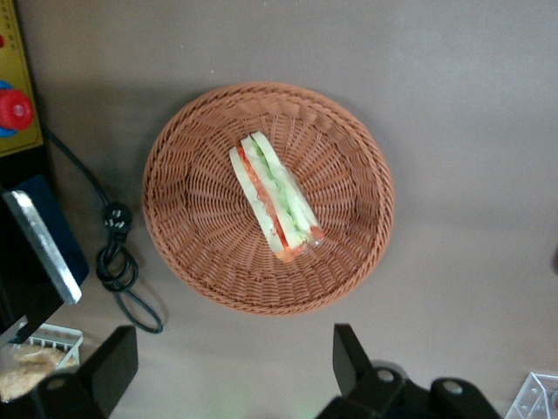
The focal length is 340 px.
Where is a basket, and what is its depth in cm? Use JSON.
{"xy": [187, 263], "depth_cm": 44.5}
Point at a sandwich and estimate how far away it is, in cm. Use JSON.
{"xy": [275, 197], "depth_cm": 34.3}
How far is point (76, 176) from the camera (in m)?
0.456
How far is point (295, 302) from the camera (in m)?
0.449
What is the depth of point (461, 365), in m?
0.534
